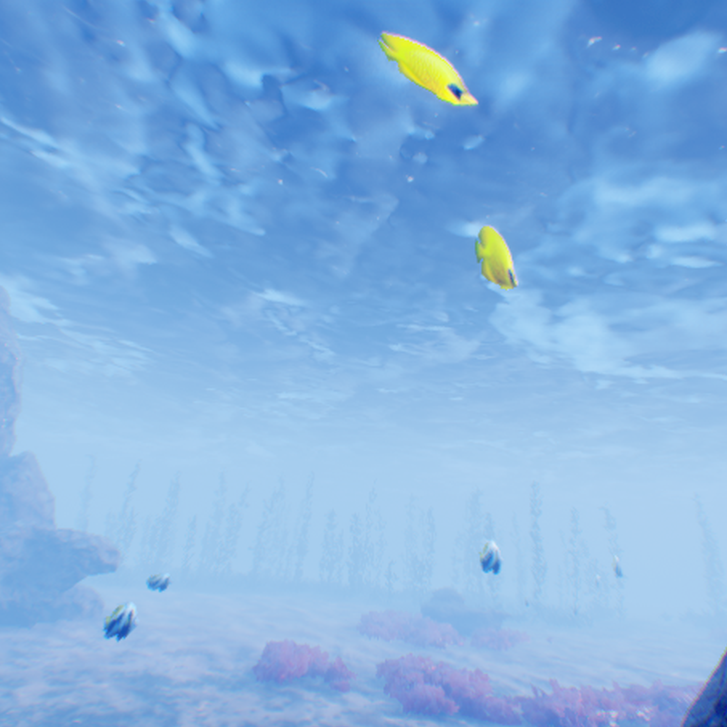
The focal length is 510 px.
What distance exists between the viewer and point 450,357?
86.5ft

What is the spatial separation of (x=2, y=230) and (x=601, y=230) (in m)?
20.3

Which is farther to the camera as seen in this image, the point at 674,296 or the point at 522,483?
the point at 522,483

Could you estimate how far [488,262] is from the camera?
494 cm

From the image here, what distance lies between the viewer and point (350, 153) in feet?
43.4

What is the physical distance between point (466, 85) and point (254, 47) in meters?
4.56

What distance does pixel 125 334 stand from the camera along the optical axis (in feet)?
90.4

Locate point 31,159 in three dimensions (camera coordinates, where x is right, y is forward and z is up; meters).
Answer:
(-9.40, 14.76, 5.83)

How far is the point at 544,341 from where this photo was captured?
23.4 metres

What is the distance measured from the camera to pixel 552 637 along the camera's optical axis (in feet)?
78.8

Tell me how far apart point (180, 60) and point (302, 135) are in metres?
3.10

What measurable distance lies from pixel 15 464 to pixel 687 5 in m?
26.3

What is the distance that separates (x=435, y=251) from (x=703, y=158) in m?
7.85

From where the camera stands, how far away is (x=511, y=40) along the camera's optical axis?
9843 mm

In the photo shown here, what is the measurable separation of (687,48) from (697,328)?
46.7 ft

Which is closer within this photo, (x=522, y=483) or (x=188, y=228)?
(x=188, y=228)

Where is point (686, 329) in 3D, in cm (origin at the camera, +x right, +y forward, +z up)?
(1354, 2097, 146)

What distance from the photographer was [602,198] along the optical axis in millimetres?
13866

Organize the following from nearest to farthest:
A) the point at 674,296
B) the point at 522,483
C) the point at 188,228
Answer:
the point at 188,228 < the point at 674,296 < the point at 522,483

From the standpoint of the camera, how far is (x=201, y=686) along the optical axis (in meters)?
12.1

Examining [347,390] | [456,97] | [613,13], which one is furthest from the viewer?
[347,390]

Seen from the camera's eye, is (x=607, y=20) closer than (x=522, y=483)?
Yes

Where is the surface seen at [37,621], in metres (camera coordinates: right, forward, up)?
(-11.13, 18.35, -8.81)
